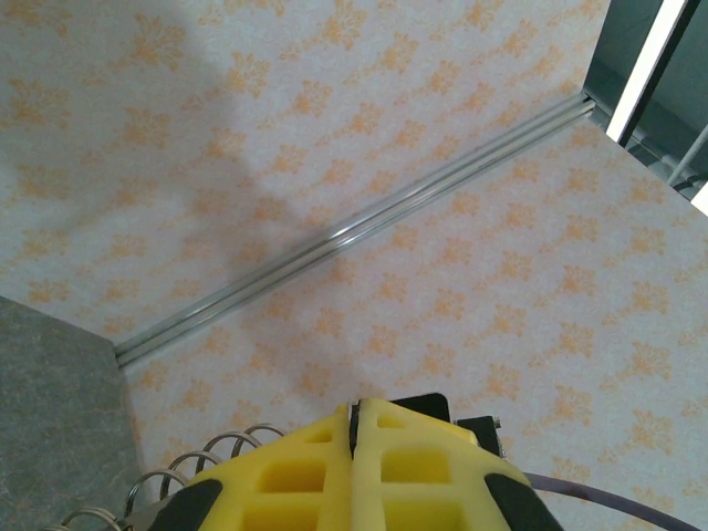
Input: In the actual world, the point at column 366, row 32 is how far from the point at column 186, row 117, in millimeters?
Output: 227 mm
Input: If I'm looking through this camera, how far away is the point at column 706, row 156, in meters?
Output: 2.17 m
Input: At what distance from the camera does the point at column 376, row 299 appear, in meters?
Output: 0.72 m
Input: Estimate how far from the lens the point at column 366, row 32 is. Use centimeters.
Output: 50 cm
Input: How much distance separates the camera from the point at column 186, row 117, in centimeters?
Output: 48 cm
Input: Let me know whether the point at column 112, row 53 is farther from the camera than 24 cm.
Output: Yes
